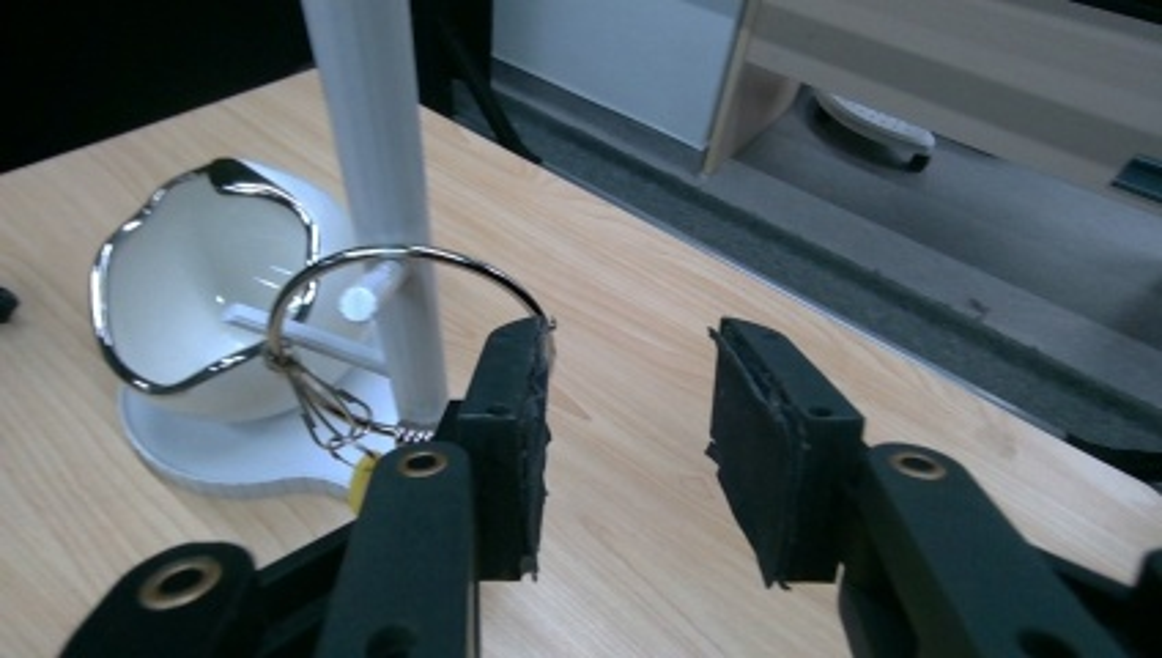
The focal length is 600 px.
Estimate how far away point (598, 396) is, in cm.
37.3
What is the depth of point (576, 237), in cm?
47.6
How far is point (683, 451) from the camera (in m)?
0.352
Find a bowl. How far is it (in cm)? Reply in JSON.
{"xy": [237, 226], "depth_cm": 33.1}
